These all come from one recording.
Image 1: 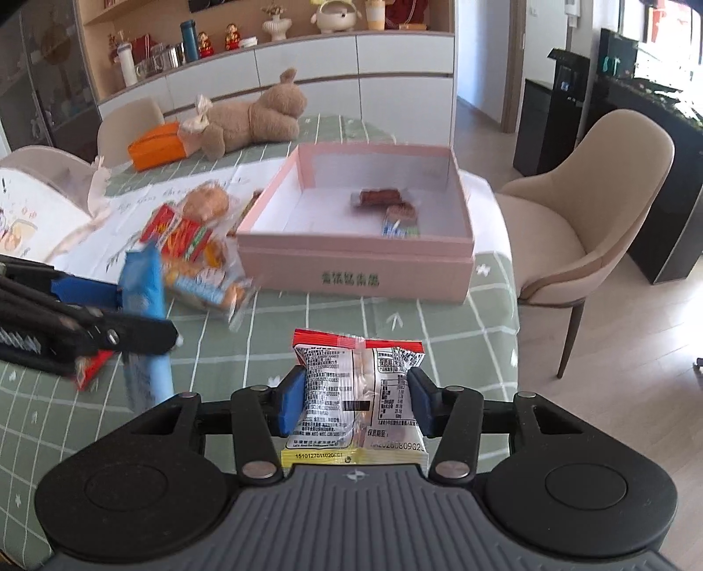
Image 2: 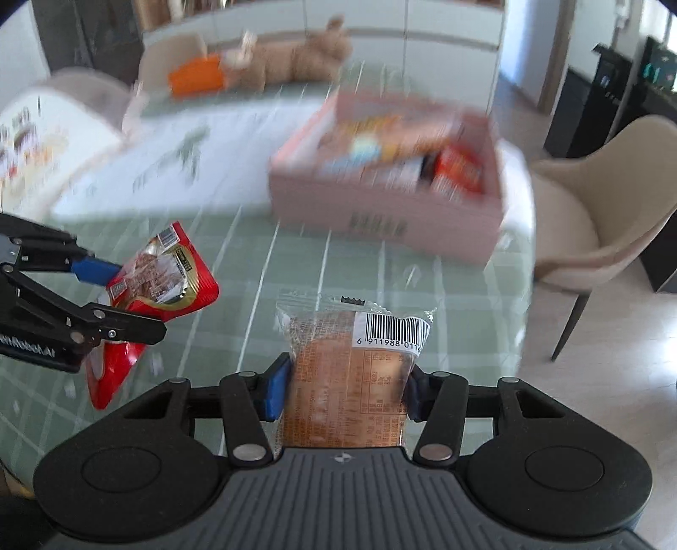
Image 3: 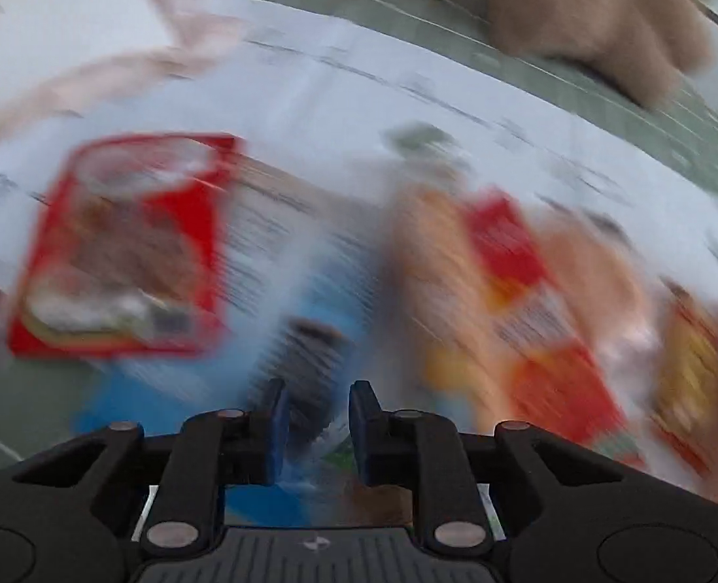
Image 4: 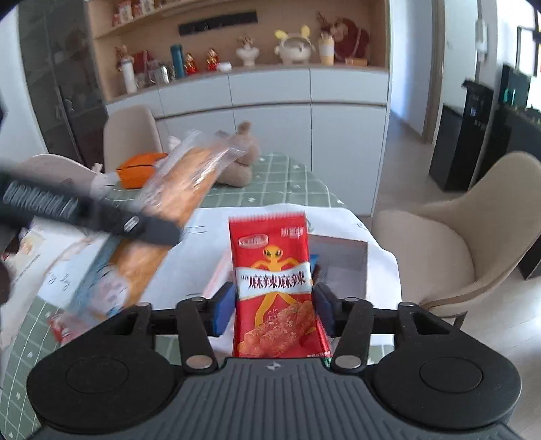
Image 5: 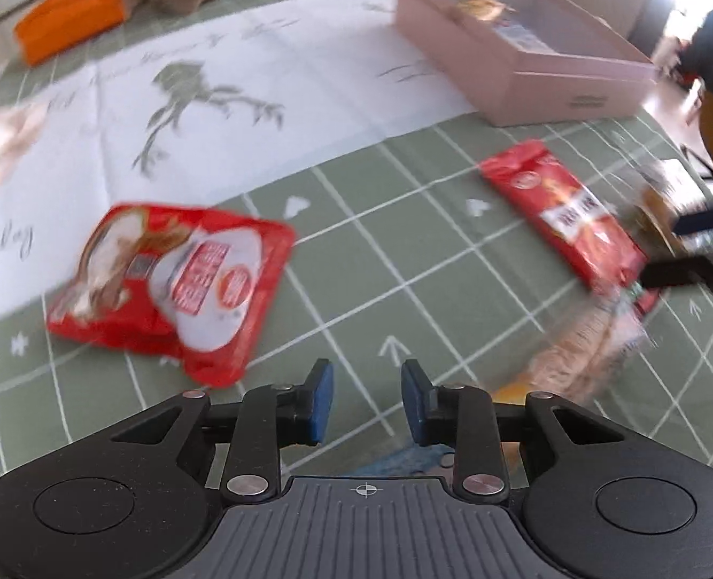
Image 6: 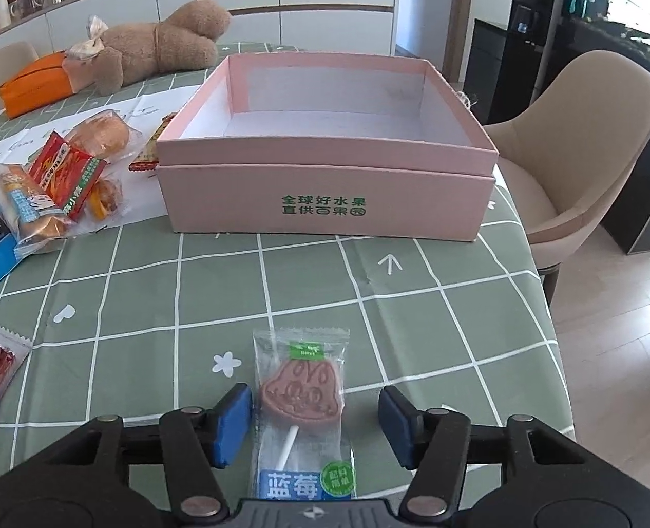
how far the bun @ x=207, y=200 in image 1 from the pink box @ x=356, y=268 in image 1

roughly 23 cm

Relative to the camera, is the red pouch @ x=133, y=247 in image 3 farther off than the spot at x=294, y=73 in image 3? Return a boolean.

false

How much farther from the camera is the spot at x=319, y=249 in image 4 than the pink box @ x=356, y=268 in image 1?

10 cm

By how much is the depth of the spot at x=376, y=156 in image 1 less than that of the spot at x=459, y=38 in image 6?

211 cm

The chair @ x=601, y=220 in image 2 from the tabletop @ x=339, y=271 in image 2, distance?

roughly 93 cm

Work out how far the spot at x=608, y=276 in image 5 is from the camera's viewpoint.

roughly 20 cm

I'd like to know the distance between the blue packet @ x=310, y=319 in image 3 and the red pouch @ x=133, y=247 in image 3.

roughly 8 cm

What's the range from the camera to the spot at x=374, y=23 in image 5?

roughly 36 cm

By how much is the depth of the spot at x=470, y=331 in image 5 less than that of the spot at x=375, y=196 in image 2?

4 cm

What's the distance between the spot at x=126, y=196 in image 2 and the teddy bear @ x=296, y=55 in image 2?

roughly 40 cm

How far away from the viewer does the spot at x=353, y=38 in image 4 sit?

roughly 109 cm

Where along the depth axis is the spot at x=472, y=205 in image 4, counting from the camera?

roughly 74 cm

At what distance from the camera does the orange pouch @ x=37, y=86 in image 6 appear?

roughly 44 cm

